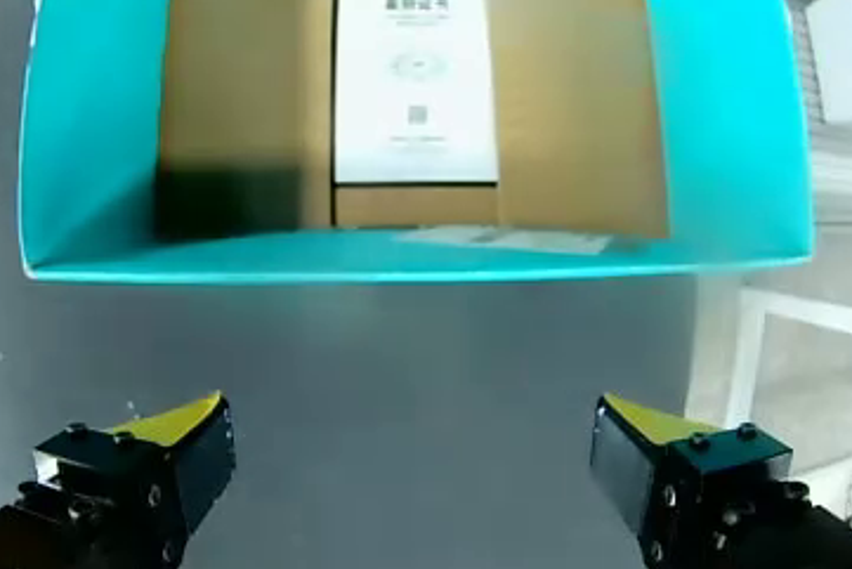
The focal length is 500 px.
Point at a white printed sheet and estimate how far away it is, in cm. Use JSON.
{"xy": [416, 79], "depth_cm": 34.9}
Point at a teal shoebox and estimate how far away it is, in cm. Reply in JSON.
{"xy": [95, 50], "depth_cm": 24.9}
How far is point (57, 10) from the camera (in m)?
0.205
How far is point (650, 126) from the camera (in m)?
0.349
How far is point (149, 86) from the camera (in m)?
0.324
